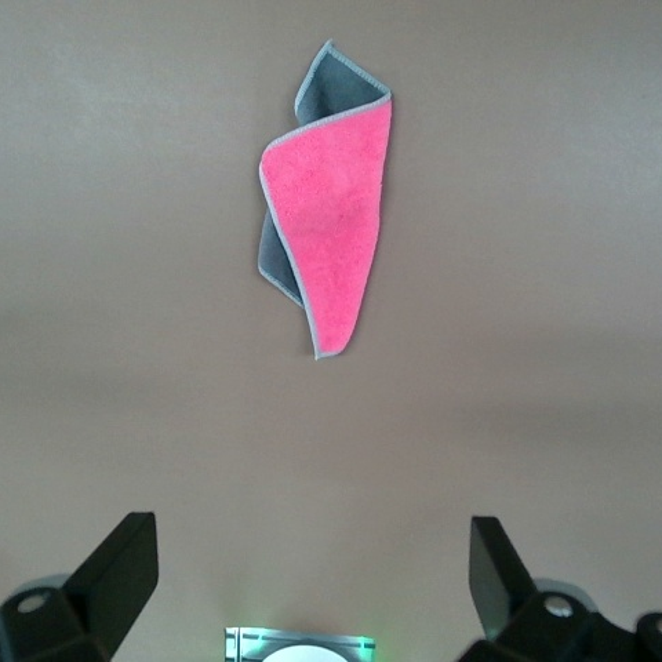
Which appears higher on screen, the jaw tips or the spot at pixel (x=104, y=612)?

In the camera image, the jaw tips appear higher than the spot at pixel (x=104, y=612).

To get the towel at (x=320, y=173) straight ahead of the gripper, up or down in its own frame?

Move up.

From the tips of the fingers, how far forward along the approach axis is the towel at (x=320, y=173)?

That'd be 39.0 centimetres.

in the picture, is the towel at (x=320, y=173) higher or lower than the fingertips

The towel at (x=320, y=173) is higher in the picture.

